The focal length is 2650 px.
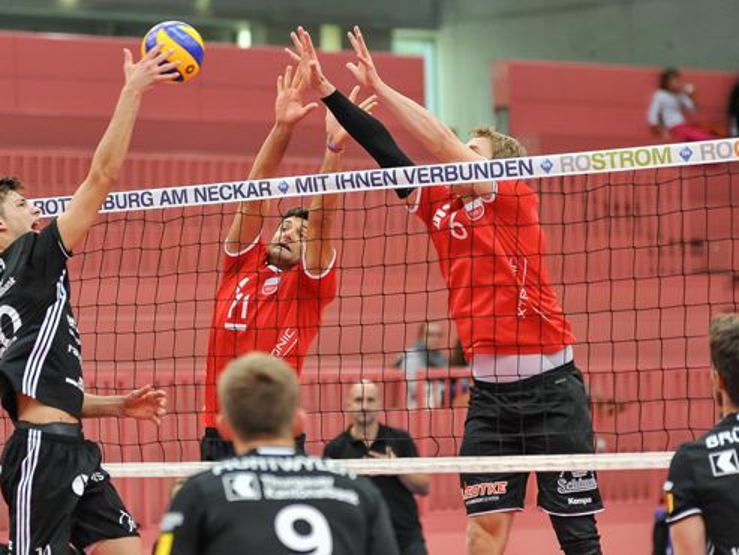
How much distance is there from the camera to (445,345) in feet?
85.8

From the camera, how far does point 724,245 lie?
31.8 m

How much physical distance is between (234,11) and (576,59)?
18.5ft

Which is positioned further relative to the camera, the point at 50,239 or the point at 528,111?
the point at 528,111

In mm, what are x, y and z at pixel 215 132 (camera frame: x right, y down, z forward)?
(-1833, -1718, 31451)

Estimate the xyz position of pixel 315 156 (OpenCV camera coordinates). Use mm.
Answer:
(-653, -1460, 32046)

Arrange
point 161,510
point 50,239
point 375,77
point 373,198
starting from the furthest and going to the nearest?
1. point 373,198
2. point 161,510
3. point 375,77
4. point 50,239

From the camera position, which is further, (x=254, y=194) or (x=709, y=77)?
(x=709, y=77)

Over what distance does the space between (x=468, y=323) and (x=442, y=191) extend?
0.77m

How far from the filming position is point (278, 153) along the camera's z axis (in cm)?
1504

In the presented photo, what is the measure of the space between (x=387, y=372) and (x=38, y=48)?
9.05m

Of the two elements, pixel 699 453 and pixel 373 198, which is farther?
pixel 373 198

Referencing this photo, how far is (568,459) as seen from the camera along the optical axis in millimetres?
13425

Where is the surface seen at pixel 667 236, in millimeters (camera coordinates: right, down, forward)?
(3469, -479, 30823)

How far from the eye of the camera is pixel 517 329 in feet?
44.7

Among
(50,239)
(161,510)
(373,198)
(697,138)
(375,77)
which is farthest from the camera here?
(697,138)

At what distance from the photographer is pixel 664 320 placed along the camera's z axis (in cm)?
2970

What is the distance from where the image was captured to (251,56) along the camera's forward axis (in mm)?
31818

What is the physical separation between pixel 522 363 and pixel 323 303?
1.66 m

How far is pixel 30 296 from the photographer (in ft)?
38.2

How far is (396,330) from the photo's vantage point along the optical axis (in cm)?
2772

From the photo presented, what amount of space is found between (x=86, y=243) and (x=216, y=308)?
10.8 m

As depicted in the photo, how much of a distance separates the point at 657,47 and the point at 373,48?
14.2 feet
